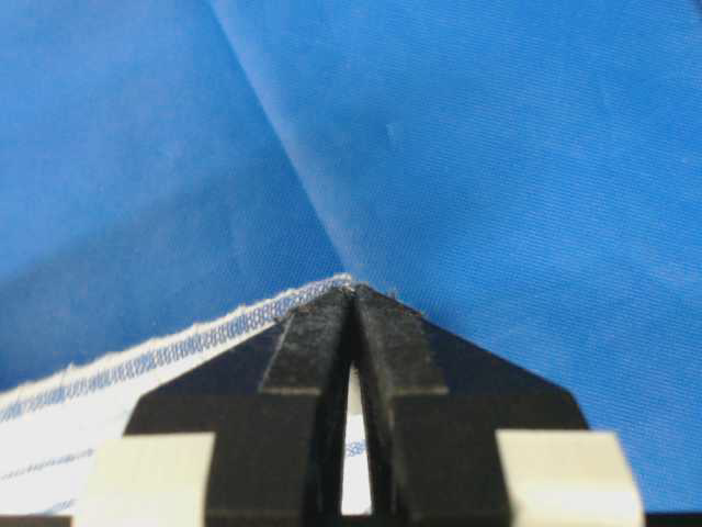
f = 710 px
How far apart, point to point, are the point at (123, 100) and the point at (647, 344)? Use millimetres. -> 215 millimetres.
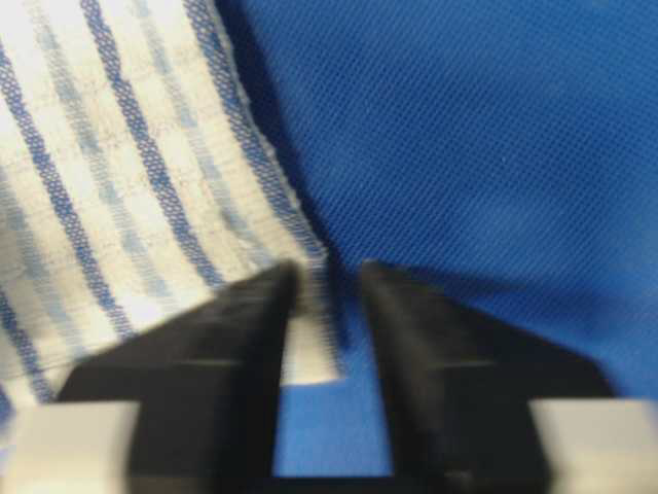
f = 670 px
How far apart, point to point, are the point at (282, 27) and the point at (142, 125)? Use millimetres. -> 40 millimetres.
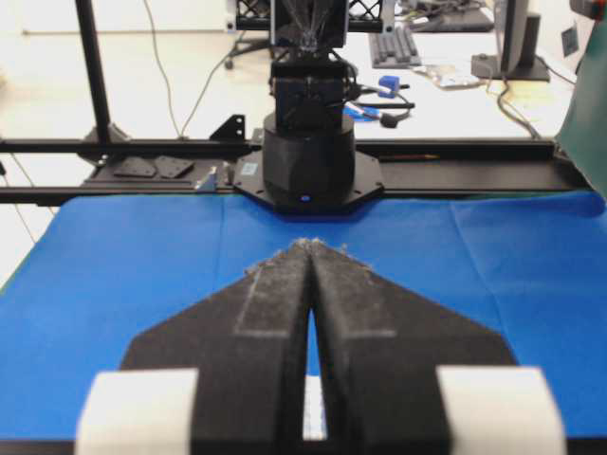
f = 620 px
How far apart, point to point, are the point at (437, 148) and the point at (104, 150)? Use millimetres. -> 364 millimetres.
